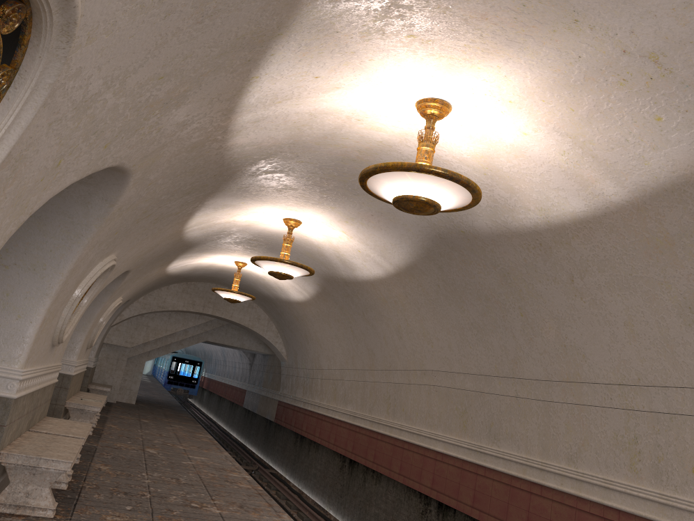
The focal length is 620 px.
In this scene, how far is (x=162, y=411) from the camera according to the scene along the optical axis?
18.8 meters

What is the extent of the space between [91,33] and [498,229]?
5.15 metres

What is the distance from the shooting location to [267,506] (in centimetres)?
786

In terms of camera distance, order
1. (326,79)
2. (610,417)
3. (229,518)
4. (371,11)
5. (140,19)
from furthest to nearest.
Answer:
1. (229,518)
2. (610,417)
3. (326,79)
4. (371,11)
5. (140,19)

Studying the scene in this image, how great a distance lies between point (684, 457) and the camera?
17.6 feet

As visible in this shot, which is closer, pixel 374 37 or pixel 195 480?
pixel 374 37

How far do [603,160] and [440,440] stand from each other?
225 inches

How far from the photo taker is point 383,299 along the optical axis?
10.7m

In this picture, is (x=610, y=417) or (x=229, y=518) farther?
(x=229, y=518)

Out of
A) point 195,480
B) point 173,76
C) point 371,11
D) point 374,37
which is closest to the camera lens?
point 173,76

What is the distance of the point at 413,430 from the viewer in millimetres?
10348

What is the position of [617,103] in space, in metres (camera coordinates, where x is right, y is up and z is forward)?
(1.92, 1.11, 4.36)

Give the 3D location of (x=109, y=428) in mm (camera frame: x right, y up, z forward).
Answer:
(-4795, -3397, 12492)

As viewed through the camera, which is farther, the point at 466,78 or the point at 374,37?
the point at 466,78

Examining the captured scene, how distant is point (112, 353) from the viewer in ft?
62.1

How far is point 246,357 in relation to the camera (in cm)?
2532

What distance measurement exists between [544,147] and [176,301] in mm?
14743

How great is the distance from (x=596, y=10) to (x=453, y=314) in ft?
18.4

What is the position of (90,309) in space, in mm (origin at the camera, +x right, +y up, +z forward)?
(-4628, -887, 11172)

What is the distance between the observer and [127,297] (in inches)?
578

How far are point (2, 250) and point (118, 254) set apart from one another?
7.53 feet

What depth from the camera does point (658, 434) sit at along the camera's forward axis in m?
5.65

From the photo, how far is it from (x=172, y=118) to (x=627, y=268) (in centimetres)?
410
